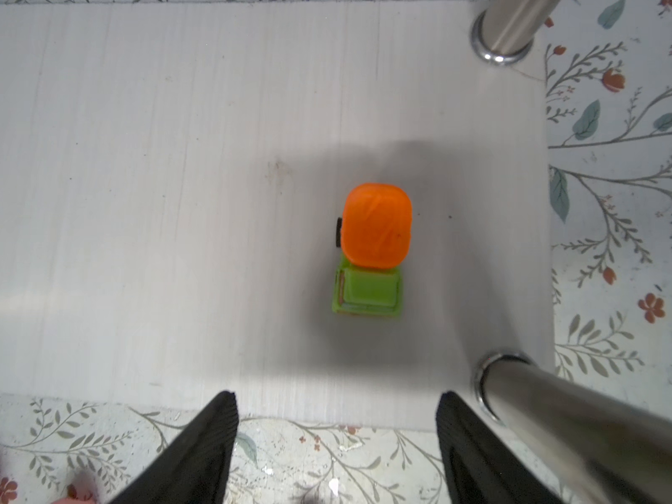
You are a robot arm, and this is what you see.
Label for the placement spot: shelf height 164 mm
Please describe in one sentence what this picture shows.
A small orange and green object rests on a brushed metal surface fitted with metal posts, above a floral-patterned covering, with two dark gripper fingers visible at the lower edge.
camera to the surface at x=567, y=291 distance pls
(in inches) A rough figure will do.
Its depth is about 7 in.
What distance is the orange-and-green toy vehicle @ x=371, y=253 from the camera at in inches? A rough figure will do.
It's about 4 in away.
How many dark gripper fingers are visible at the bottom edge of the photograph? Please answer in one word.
Two
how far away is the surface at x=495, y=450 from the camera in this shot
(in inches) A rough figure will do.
About 3 in from the camera.
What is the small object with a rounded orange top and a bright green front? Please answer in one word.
Toy
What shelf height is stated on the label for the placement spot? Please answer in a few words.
164 mm
